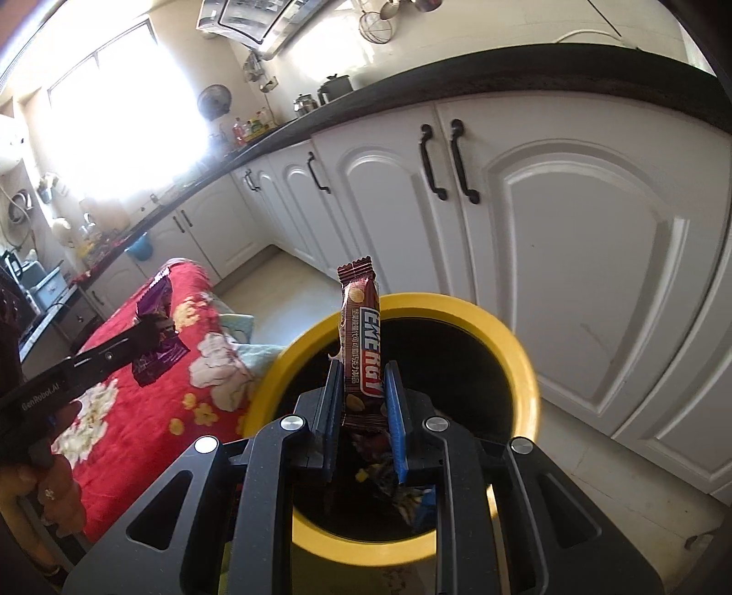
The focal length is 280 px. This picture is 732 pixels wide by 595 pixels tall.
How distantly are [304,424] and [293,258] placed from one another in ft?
5.587

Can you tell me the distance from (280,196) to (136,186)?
157.8cm

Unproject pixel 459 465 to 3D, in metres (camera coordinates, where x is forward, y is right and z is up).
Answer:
(0.060, 0.024, -0.042)

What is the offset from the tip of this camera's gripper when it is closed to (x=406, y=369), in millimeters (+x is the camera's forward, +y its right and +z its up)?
(230, 54, -53)

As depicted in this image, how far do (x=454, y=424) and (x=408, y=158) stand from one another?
17.62 inches

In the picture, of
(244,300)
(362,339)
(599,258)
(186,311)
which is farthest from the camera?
(244,300)

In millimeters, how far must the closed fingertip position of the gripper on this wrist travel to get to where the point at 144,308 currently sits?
142

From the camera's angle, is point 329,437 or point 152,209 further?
point 152,209

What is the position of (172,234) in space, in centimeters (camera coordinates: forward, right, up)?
(142.2, -119.3, 41.1)

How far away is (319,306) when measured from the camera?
126.5 cm

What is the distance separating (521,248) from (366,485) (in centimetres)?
39.3

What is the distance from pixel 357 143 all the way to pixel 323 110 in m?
0.095

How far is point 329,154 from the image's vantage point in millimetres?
599

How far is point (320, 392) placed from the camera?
0.316 ft

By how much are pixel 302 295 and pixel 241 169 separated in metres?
0.768

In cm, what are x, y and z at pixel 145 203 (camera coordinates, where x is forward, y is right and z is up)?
(162.3, -173.2, 76.8)

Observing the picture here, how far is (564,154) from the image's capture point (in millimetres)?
218

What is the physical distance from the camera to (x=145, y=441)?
20.1 centimetres

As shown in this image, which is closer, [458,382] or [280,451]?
[280,451]

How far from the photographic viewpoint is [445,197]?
417 millimetres

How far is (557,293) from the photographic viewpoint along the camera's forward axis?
1.142 ft

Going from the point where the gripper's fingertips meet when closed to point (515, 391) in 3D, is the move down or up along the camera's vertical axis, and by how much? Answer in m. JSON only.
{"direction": "down", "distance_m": 0.035}

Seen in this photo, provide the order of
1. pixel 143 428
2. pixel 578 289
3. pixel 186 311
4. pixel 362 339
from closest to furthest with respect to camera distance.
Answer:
pixel 362 339 → pixel 143 428 → pixel 578 289 → pixel 186 311

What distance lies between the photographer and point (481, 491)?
50 mm

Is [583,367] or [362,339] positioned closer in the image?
[362,339]

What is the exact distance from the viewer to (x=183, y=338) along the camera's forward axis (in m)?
0.300

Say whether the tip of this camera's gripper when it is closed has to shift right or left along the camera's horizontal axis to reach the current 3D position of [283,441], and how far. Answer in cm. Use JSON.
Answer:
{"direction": "left", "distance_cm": 2.4}
